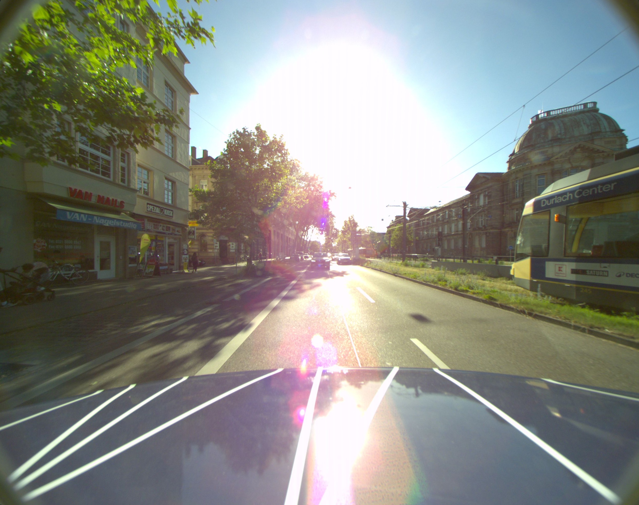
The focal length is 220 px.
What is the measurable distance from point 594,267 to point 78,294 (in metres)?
15.8

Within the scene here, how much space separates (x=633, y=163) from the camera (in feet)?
14.4

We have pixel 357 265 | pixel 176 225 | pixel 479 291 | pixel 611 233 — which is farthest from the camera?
pixel 357 265

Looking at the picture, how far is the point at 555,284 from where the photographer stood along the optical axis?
18.4 ft

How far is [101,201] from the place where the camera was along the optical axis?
1045 cm

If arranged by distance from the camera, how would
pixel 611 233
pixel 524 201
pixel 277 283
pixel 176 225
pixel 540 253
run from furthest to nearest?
pixel 176 225 > pixel 277 283 > pixel 524 201 > pixel 540 253 > pixel 611 233

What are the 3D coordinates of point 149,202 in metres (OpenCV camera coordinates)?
(-10.86, -3.31, 14.23)

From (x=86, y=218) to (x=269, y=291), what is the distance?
8225 mm

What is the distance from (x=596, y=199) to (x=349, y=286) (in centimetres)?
798

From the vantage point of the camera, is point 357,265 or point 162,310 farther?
point 357,265

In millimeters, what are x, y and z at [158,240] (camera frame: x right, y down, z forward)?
(-11075, -991, 15289)

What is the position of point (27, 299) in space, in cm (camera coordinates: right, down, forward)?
(-831, 127, 636)

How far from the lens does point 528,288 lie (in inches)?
252

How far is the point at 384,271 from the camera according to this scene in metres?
16.7

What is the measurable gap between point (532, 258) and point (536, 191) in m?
1.94

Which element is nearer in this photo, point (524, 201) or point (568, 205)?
point (568, 205)

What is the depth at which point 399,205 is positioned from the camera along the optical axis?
27.0 metres

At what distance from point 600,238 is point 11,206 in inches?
694

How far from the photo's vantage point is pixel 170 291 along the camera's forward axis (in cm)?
987

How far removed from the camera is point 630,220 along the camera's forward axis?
4.25 meters

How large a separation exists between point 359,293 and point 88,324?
803 centimetres

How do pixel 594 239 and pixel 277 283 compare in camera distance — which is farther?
pixel 277 283

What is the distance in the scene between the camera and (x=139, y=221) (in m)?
12.6
